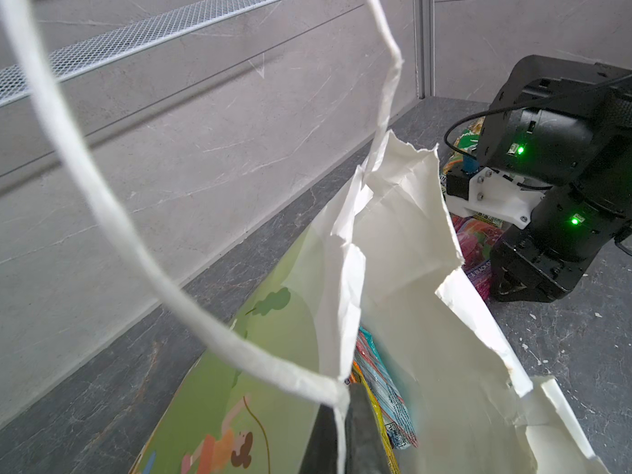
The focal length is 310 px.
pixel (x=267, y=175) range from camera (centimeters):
57.5
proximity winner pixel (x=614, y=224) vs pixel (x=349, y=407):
pixel (x=349, y=407)
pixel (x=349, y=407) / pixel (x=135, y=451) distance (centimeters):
36.6
